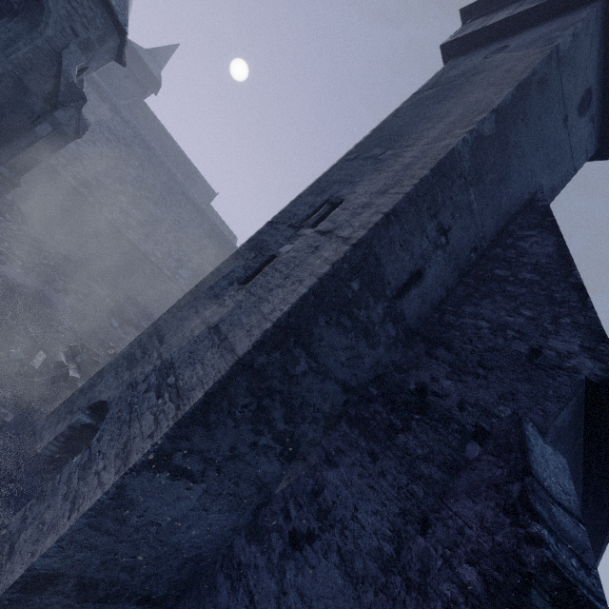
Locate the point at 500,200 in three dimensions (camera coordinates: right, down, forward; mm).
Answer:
(3917, -2077, 6070)

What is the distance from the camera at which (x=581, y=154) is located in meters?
7.25

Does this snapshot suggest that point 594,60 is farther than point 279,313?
Yes

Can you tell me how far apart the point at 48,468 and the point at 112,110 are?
85.2 feet

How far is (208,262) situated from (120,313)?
11.9 meters

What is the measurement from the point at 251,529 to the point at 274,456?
4.18 feet

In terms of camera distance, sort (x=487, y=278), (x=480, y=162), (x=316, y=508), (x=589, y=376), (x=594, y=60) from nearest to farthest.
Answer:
1. (x=589, y=376)
2. (x=316, y=508)
3. (x=480, y=162)
4. (x=487, y=278)
5. (x=594, y=60)

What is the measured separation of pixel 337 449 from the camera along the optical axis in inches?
201

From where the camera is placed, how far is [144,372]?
520cm

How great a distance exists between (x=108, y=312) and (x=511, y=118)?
16.4 metres

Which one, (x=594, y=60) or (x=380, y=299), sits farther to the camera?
(x=594, y=60)

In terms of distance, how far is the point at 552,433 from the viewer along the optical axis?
4.03 metres

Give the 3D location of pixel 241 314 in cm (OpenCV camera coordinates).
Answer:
(-100, 16, 482)

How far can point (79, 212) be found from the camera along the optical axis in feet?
61.2

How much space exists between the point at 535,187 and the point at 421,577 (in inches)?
292

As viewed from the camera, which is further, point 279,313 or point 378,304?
point 378,304

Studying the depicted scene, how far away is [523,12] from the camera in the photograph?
6.90m

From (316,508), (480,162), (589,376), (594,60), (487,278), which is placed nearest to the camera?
(589,376)

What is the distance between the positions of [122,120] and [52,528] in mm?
27543

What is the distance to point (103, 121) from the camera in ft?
69.9

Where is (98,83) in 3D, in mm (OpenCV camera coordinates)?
(-14810, -15905, 21891)

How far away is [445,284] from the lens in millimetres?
5930

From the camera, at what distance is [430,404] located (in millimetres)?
4801
